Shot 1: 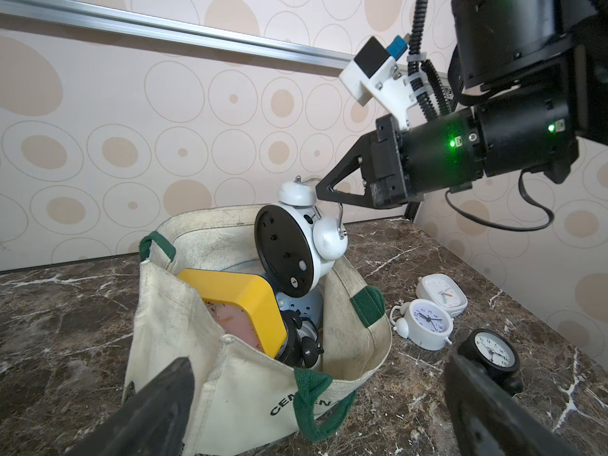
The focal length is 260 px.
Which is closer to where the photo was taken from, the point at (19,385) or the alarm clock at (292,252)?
the alarm clock at (292,252)

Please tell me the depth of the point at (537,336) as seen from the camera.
0.532 m

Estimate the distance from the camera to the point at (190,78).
0.518 m

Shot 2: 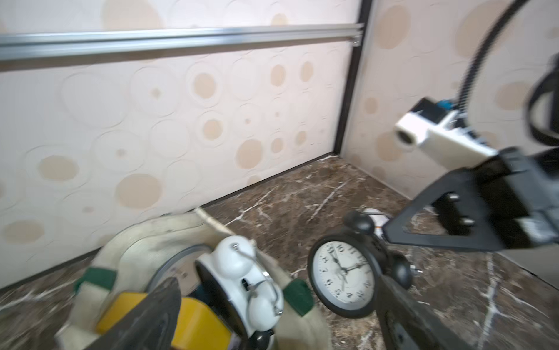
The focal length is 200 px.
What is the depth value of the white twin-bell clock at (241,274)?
0.227 m

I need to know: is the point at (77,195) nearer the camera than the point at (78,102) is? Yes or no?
no

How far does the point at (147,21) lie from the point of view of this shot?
0.381 m

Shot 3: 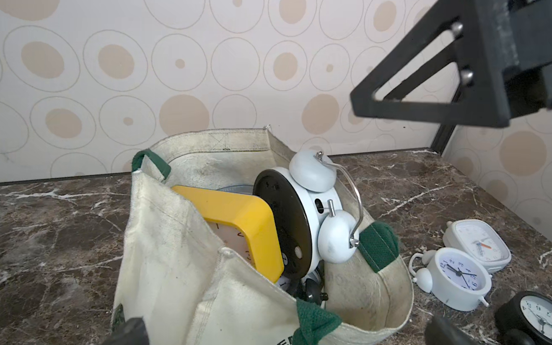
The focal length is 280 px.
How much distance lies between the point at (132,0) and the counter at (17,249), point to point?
0.418 m

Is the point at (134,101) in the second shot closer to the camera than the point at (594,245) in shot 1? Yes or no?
yes

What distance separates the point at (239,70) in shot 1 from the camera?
0.542 m

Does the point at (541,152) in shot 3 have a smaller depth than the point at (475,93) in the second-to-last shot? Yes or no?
no

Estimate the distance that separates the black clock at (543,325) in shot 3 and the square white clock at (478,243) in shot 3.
0.145 m

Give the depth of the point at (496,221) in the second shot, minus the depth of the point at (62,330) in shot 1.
-0.277 m

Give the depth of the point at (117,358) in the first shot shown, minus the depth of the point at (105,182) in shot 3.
-0.175 m

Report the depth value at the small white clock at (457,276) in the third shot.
0.448 m

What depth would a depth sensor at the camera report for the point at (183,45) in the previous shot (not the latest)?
0.401 m

